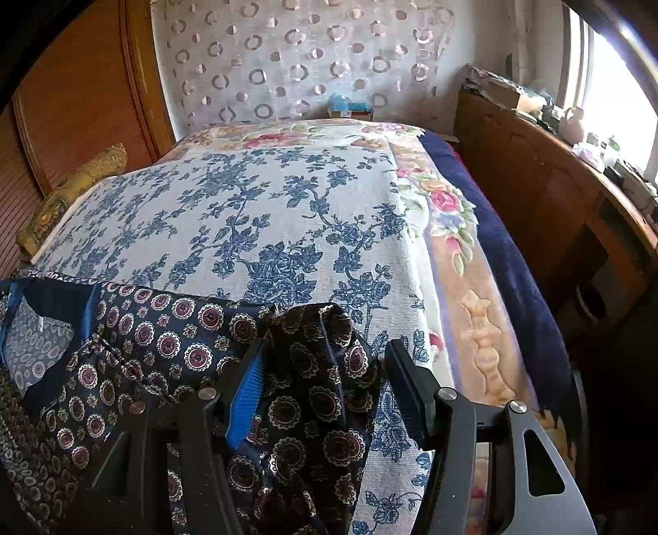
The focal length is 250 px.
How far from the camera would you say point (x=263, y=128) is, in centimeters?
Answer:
116.3
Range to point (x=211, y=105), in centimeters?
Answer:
154.8
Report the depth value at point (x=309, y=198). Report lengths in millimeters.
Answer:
236
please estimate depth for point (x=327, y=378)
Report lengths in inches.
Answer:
4.0
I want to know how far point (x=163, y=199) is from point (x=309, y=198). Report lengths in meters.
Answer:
0.191
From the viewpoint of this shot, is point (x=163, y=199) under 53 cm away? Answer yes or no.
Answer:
yes
